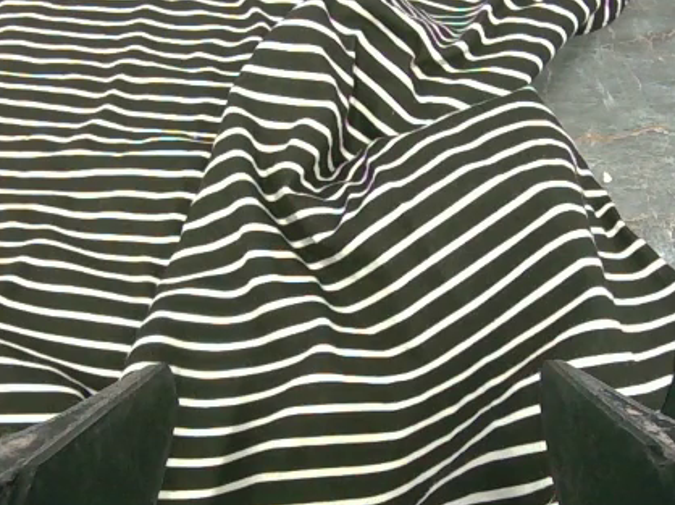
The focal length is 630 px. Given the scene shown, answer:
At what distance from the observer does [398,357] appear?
19.1cm

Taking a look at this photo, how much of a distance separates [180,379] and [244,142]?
0.277ft

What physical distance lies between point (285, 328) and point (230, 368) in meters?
0.021

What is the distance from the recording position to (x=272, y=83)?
231 mm

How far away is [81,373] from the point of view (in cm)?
20.4

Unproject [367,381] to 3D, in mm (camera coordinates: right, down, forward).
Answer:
(9, 39, 187)

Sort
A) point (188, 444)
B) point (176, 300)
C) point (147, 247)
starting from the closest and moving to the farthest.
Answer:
point (188, 444) → point (176, 300) → point (147, 247)

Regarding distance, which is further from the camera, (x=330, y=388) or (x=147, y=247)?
(x=147, y=247)

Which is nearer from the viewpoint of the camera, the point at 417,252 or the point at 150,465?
the point at 150,465

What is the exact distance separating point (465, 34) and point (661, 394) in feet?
0.486

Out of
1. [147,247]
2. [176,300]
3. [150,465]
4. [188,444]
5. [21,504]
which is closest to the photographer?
[21,504]

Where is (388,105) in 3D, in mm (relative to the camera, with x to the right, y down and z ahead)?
(19, -54, 237)

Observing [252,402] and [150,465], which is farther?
[252,402]

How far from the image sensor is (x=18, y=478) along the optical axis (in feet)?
0.276

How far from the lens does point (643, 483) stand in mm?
90

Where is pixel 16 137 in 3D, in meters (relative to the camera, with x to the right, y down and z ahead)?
(-0.135, -0.048, 0.274)

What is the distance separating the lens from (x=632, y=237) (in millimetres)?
218

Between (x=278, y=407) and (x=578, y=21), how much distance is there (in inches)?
7.56

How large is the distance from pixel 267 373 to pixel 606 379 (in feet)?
0.320

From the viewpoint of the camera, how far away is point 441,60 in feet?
0.785

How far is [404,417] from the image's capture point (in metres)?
0.181

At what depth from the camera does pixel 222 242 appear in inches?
8.45

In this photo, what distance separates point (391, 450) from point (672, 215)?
0.149 meters
